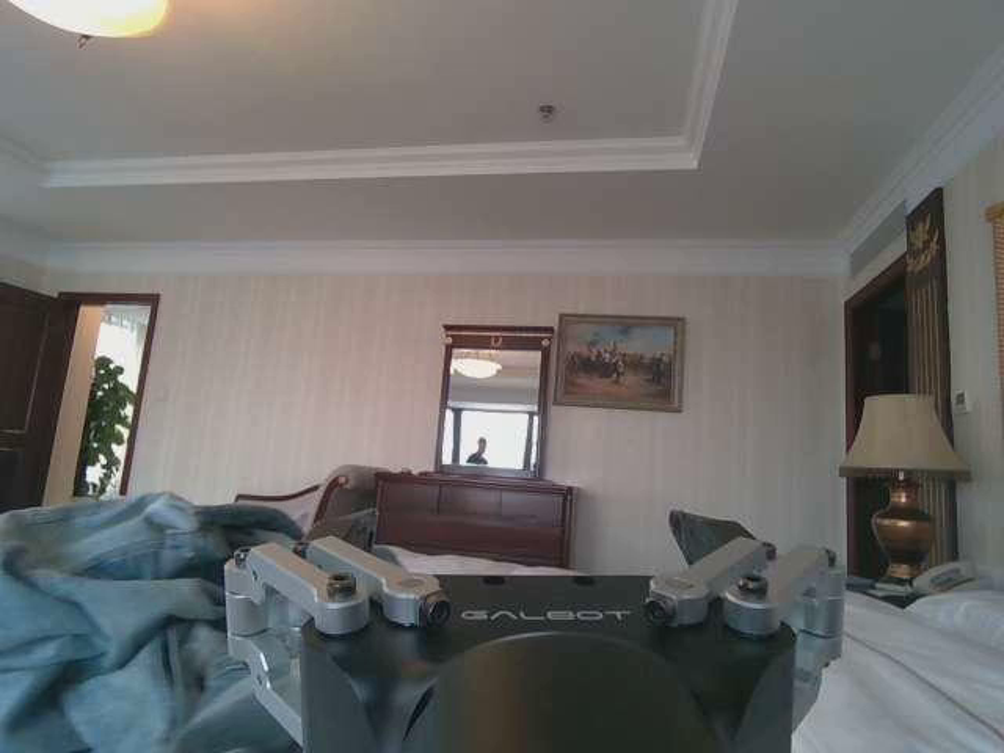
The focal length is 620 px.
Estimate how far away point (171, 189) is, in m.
3.69
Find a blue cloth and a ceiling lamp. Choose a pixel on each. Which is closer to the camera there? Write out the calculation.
Blue cloth: at (116, 665), depth ≈ 57.7 cm
Ceiling lamp: at (476, 367), depth ≈ 408.5 cm
Compare the depths: 57.7 < 408.5
Closer to the camera: blue cloth
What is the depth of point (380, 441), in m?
4.15
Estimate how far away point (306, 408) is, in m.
4.30
